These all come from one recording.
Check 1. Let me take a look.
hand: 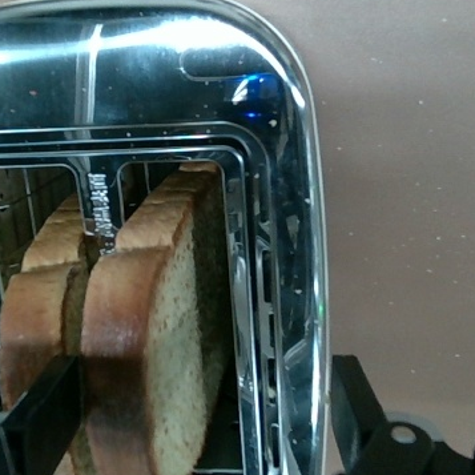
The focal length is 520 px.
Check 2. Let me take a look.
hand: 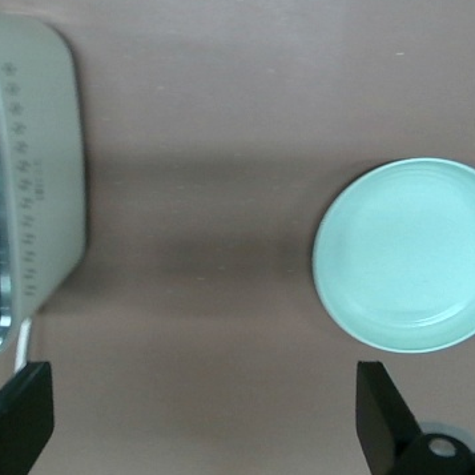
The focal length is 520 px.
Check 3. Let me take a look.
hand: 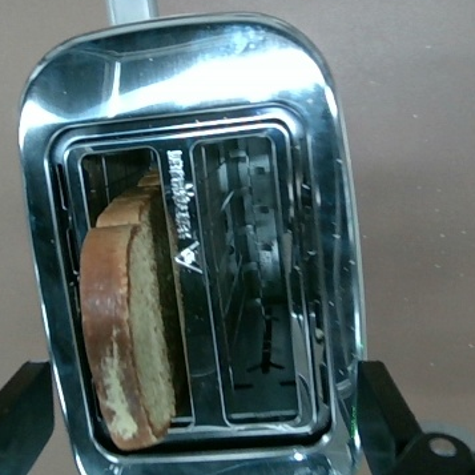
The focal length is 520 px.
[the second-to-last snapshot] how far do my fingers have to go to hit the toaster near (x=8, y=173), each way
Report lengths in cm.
14.0 cm to the left, 4.9 cm up and 17.5 cm forward.
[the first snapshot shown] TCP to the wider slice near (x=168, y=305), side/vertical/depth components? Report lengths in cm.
1.2 cm to the left, 2.1 cm up and 0.2 cm forward to get there.
